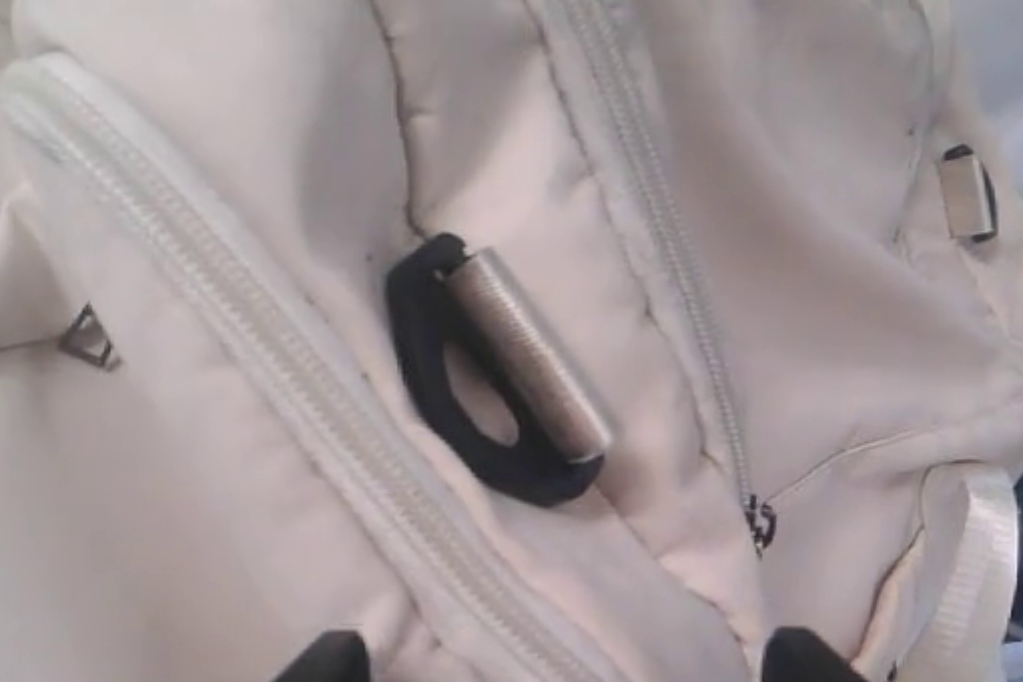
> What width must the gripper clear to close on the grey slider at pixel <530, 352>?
0.011 metres
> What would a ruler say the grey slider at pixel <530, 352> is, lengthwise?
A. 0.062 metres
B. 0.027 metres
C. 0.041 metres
C
